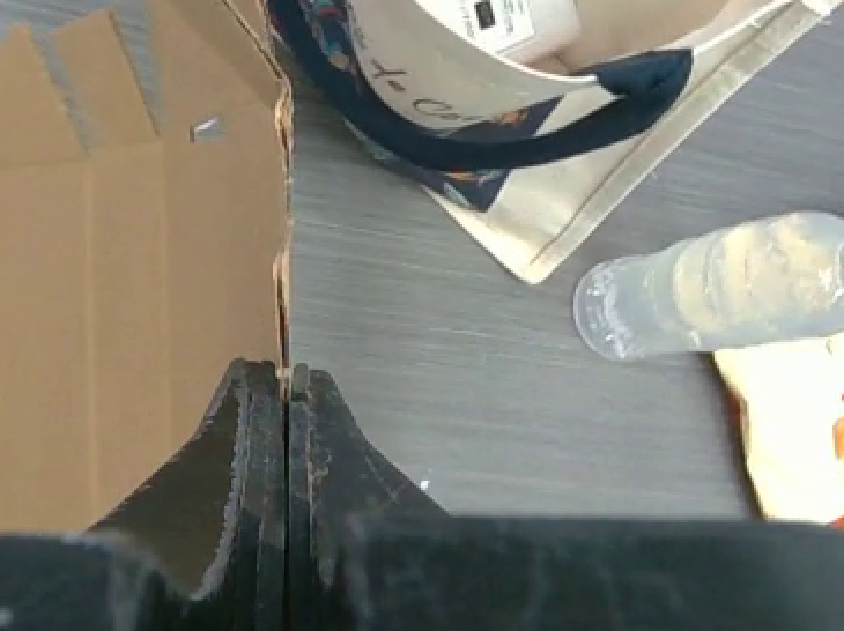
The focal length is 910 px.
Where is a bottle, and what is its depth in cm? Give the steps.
Position in the image: (796, 276)
Edge pixels: (749, 223), (764, 343)
Span in the image = √((764 − 749)² + (343 − 223)²) = 121 px
Physical span ≈ 6.0 cm
Depth = focal length × physical span / span in the image = 910 × 6.0 / 121 = 45.1 cm
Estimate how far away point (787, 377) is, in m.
0.560
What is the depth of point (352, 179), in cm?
53.9
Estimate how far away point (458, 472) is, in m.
0.526
